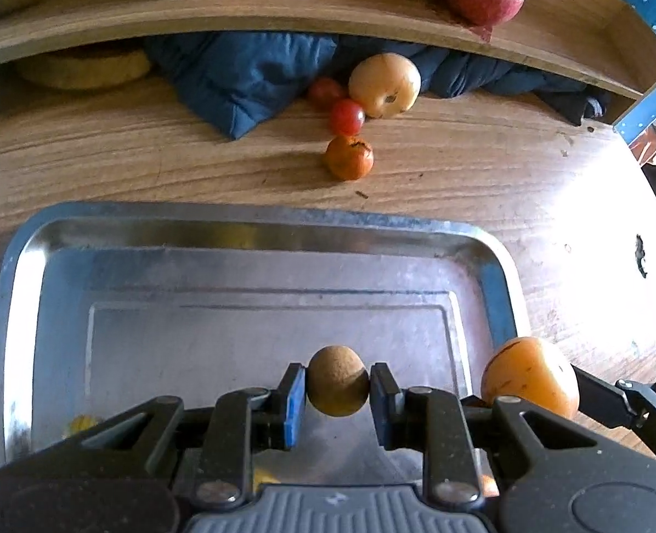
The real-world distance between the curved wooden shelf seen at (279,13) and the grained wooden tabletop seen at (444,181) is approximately 16 cm.
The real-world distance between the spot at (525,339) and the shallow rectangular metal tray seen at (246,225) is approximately 15 cm.
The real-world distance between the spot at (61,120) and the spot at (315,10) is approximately 18 cm.
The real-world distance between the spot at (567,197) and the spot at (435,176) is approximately 14 cm.
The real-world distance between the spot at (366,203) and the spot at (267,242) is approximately 7 cm.
